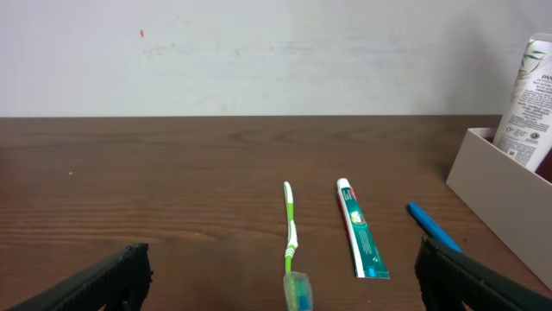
Prompt: Across and up/down, how far is the toothbrush near (297, 290) from where the TCP is pointing? Answer in mm.
Response: 19 millimeters right, 147 millimeters down

Prompt: How far must the end effector move forward until its tips are level with the toothbrush near (297, 290)? Answer in mm.
Response: 102 millimeters

Prompt: How far is the tube near (523, 132) from me, looking through this camera? Answer in mm.
Response: 320 millimeters

Prompt: In this wrist-cam shot, is the tube near (523, 132) on the left or the right side of the fingers?
Response: right

